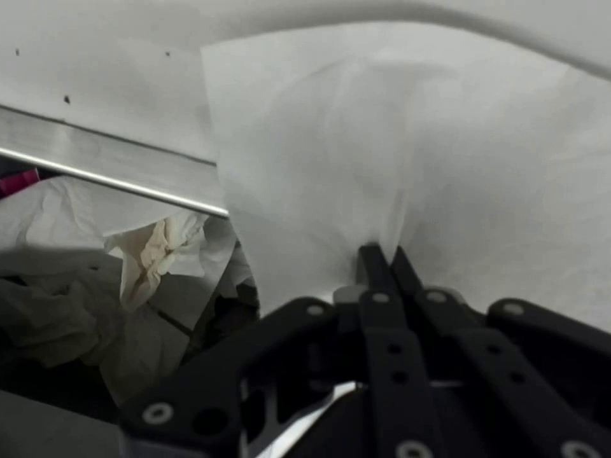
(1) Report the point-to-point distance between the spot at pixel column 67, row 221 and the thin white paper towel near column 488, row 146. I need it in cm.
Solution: approx. 35.7 cm
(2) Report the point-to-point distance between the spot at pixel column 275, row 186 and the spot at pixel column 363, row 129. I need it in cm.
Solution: approx. 3.6 cm
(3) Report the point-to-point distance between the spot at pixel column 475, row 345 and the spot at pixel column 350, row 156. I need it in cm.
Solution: approx. 8.1 cm
